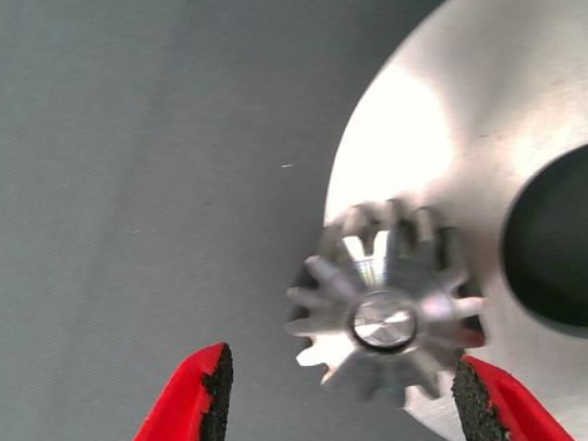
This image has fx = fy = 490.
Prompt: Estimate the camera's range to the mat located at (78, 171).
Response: around 14.3 cm

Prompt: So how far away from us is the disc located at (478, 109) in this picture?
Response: around 11.1 cm

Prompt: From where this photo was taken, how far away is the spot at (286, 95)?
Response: around 12.6 cm

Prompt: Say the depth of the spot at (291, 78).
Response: around 12.4 cm

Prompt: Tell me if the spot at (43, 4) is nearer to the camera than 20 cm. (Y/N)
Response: Y

